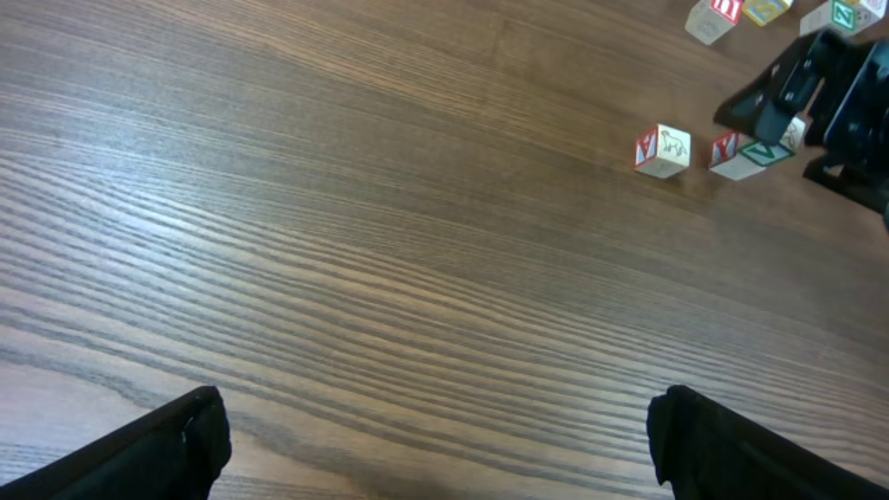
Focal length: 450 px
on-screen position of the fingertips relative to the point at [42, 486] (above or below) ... above
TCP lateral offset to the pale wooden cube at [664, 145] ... right by 170 mm
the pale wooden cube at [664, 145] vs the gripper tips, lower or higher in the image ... higher
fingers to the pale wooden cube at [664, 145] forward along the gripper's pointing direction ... 278 mm
